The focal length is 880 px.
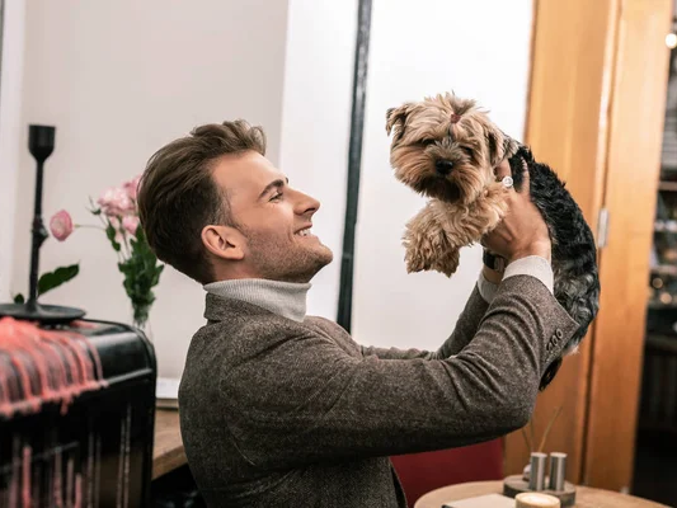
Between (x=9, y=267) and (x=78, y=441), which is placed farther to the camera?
(x=9, y=267)

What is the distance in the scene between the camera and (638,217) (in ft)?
10.5

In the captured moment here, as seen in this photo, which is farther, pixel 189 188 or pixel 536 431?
pixel 536 431

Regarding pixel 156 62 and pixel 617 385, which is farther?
pixel 617 385

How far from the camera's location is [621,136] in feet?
10.4

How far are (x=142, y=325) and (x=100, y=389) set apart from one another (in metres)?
1.56

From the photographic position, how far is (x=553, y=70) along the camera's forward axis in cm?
315

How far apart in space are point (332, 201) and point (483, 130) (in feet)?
4.73

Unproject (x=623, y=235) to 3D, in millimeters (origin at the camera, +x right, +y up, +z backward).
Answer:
(1045, 68, -3218)

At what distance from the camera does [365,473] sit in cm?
144

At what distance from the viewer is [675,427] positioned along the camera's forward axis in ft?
17.6

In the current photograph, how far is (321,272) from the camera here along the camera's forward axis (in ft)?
9.97

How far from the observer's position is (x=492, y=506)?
2.02 m

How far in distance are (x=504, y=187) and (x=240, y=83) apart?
1272 millimetres

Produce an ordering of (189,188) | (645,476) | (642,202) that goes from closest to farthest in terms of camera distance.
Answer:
(189,188) → (642,202) → (645,476)

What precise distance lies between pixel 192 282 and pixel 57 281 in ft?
2.31

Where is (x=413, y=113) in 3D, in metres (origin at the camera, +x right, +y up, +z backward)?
(0.15, 0.28, -1.77)

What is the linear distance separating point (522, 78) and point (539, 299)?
206cm

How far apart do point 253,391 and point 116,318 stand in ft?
5.28

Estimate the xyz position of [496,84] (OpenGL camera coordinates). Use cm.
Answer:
(57, 62, -320)

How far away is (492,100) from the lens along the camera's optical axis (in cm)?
321

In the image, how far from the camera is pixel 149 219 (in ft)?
4.91

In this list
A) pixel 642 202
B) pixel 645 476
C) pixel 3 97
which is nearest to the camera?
pixel 3 97
